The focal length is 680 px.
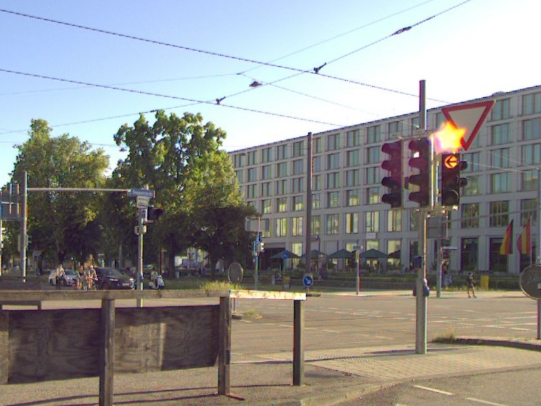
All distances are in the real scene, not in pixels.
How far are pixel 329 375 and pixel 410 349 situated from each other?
11.6 feet

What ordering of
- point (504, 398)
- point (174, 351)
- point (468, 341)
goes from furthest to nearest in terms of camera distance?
1. point (468, 341)
2. point (504, 398)
3. point (174, 351)

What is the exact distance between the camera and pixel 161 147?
6376 cm

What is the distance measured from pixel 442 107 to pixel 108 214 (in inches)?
2441

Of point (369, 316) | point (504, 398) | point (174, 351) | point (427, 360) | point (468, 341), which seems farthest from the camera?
point (369, 316)

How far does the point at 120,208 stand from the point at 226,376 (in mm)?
63040

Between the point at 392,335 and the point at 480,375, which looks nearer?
the point at 480,375

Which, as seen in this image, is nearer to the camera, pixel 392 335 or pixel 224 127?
pixel 392 335

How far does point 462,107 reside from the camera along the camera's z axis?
39.0 feet

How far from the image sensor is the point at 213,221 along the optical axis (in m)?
62.2

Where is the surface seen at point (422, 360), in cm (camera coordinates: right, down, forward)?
(219, 227, 1070)

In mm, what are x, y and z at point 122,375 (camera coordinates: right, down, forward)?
(-1733, 1955, 7754)

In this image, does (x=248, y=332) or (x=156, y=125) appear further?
(x=156, y=125)

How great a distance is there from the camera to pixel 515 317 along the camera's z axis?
2144cm

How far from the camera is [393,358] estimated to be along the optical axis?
34.8 feet

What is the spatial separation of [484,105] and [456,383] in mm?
4594

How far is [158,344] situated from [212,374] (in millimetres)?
952

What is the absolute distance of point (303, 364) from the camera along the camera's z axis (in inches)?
380

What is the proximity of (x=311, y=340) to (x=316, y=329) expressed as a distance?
8.05 ft

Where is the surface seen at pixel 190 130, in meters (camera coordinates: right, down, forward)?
(-8.12, -6.97, 68.83)

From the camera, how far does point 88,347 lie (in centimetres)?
609

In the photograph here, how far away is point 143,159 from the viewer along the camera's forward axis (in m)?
64.9

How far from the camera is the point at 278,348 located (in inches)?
453
